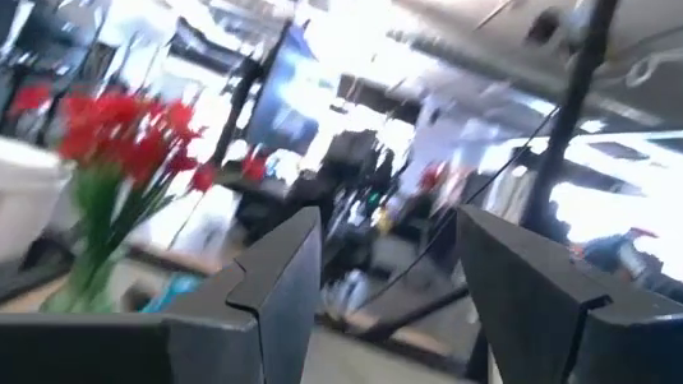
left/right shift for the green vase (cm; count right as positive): -28.4
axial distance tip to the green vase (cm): 25.0
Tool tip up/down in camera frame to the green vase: down
